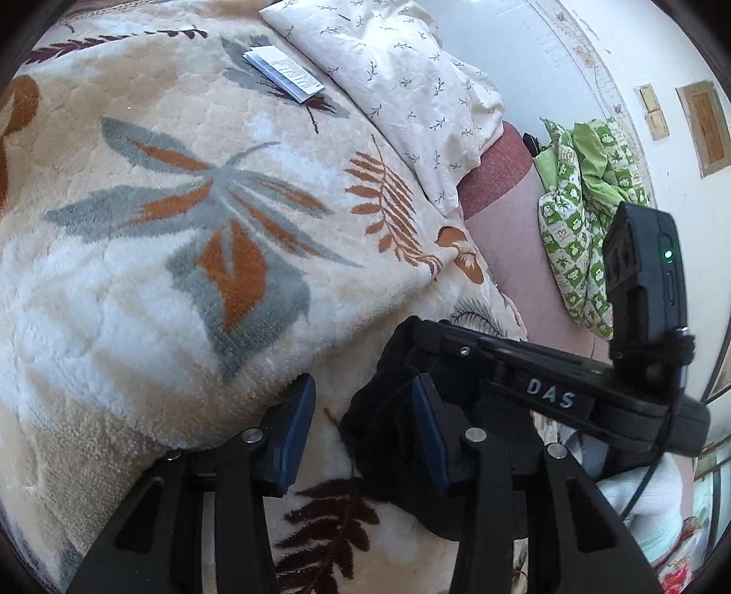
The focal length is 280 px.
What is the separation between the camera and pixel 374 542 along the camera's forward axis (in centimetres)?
12.0

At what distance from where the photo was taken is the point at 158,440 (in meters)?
0.053

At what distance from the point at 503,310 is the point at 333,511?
494 millimetres

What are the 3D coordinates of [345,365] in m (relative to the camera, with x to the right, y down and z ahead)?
(-0.010, 0.032, 0.151)

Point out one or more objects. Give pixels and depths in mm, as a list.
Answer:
- reddish mattress [498,183]: 439 mm
- white booklet [283,73]: 184 mm
- green patterned cloth [580,220]: 401 mm
- floral pillow [402,92]: 270 mm
- bunched pants [379,411]: 126 mm

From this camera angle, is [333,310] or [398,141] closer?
[333,310]

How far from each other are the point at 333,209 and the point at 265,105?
107mm

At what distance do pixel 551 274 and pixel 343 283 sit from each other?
1.835 feet

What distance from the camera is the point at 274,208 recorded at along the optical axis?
14.0 cm

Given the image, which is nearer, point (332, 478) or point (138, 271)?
point (138, 271)

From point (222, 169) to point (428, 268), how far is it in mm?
178

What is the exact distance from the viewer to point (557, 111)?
0.473m

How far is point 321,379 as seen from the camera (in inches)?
5.29

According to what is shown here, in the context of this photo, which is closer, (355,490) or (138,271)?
(138,271)

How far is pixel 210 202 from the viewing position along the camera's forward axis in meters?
0.110

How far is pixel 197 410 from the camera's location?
0.209 feet

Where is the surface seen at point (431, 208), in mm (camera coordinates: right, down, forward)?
(91, -134, 358)

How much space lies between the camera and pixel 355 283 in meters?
0.147
